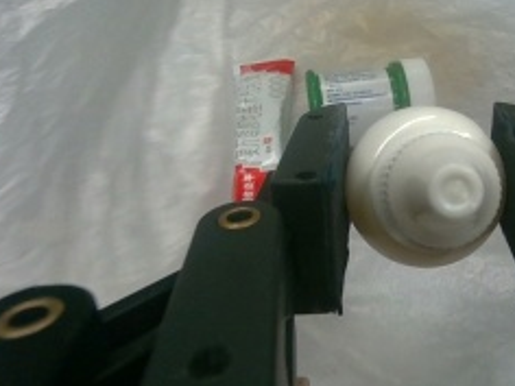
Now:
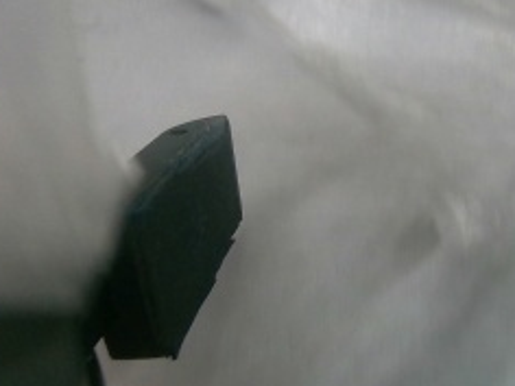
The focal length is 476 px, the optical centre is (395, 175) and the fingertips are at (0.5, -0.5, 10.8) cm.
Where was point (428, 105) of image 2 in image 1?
[416, 326]
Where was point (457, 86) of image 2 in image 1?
[432, 304]
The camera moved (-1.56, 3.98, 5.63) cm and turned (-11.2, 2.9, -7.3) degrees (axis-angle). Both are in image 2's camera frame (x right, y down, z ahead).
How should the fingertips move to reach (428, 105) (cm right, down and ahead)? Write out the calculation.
In image 1: (416, 326)
Lens distortion: small
Corrected for the turn = (416, 326) rotated by (11.2, -2.9, 7.3) degrees = (379, 228)
Parallax in y = 228 − 105 = 123 px
Pixels from centre = 228 − 175 = 53 px
Depth = (focal length × move down − pixels from centre × move ahead) ÷ parallax = (476 × 3.98 − 53 × 5.63) ÷ 123 = (1894.48 − 298.39) ÷ 123 = 1596.09 ÷ 123 = 13.0 cm
Right of the camera = (x − centre x) × depth ÷ focal length = (428 − 395) × 13.0 ÷ 476 = 0.9 cm
Down from the camera = (y − centre y) × depth ÷ focal length = (105 − 175) × 13.0 ÷ 476 = -1.9 cm
From the fingertips = (right, down, depth) − fingertips = (0.9, -1.9, 13.0) − (0.5, -0.5, 10.8) = (0.4, -1.4, 2.2) cm
Between the fingers? no
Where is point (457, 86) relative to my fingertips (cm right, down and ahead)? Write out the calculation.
In image 1: (432, 304)
Lens distortion: small
Corrected for the turn = (432, 304) rotated by (11.2, -2.9, 7.3) degrees = (397, 210)
Parallax in y = 210 − 86 = 124 px
Pixels from centre = 210 − 175 = 35 px
Depth = (focal length × move down − pixels from centre × move ahead) ÷ parallax = (476 × 3.98 − 35 × 5.63) ÷ 124 = (1894.48 − 197.05) ÷ 124 = 1697.43 ÷ 124 = 13.7 cm
Right of the camera = (x − centre x) × depth ÷ focal length = (457 − 395) × 13.7 ÷ 476 = 1.8 cm
Down from the camera = (y − centre y) × depth ÷ focal length = (86 − 175) × 13.7 ÷ 476 = -2.6 cm
From the fingertips = (right, down, depth) − fingertips = (1.8, -2.6, 13.7) − (0.5, -0.5, 10.8) = (1.3, -2.1, 2.9) cm
Between the fingers? no
